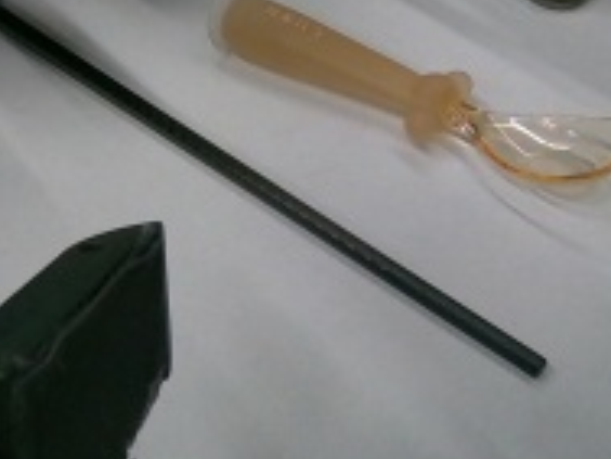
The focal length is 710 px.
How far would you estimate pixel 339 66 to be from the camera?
196mm

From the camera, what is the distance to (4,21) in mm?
244

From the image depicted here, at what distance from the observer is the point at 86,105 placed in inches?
8.37

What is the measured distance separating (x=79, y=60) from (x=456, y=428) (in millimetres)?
162

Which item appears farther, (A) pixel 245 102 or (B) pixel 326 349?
(A) pixel 245 102

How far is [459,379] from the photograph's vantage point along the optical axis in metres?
0.144

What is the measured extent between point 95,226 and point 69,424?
4.45 inches

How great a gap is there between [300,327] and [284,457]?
0.095 ft

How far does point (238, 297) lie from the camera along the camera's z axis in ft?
0.534

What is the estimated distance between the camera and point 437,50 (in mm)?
213

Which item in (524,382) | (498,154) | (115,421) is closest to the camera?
(115,421)

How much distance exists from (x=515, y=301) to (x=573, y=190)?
0.038 meters

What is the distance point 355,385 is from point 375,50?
9.8cm

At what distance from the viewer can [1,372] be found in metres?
0.066

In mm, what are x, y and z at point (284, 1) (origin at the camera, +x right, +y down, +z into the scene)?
(-7, -77, 238)

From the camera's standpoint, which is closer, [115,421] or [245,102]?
[115,421]

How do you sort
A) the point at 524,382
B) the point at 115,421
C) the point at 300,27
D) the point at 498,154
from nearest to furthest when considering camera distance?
the point at 115,421 → the point at 524,382 → the point at 498,154 → the point at 300,27

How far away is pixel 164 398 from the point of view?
149 millimetres

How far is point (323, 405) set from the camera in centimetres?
14.4

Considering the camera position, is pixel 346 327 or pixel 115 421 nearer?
pixel 115 421

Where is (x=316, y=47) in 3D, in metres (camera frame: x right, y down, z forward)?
(0.004, -0.052, 0.199)

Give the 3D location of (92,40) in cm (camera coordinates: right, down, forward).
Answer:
(-6.8, -6.1, 23.4)

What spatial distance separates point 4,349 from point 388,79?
142 millimetres
